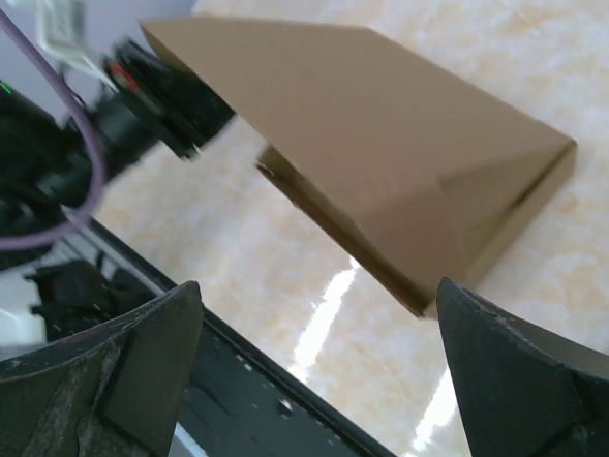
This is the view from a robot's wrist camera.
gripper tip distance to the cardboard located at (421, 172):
3.9 inches
